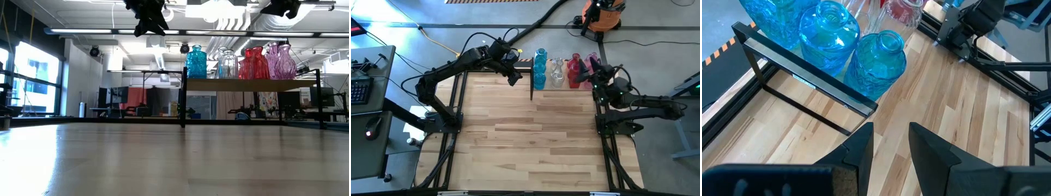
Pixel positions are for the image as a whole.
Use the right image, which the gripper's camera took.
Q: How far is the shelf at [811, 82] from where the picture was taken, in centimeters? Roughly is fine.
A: 25
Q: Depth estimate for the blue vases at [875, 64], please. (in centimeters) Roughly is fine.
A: 19
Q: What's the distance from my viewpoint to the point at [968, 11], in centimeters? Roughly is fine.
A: 48
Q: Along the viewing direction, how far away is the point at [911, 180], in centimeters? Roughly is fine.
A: 39
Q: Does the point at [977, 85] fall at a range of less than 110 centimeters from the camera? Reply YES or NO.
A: YES
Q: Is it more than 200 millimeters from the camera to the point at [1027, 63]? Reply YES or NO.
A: YES
